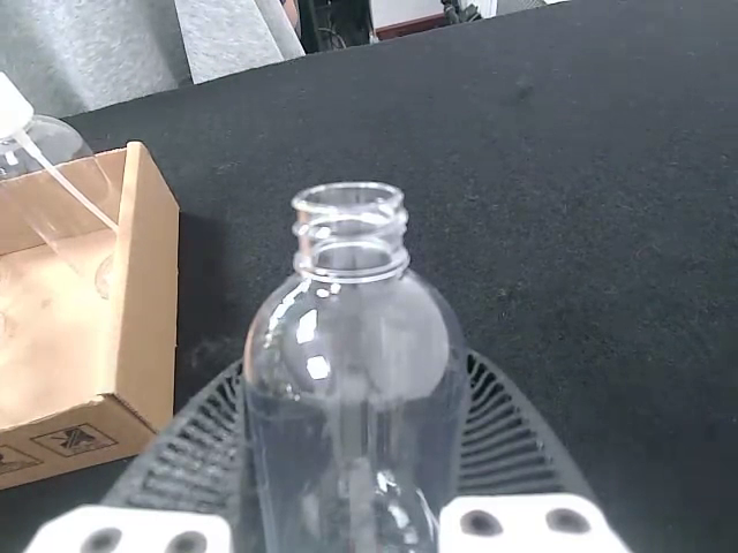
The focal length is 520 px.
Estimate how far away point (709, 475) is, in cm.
18.0
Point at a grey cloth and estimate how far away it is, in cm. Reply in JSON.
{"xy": [77, 57], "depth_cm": 42.7}
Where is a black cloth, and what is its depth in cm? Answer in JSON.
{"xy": [557, 141], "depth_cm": 27.8}
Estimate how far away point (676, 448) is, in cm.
18.6
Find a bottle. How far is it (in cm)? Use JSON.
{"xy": [70, 201], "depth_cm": 23.5}
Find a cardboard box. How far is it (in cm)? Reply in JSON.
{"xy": [85, 357], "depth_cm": 25.3}
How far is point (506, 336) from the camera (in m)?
0.222
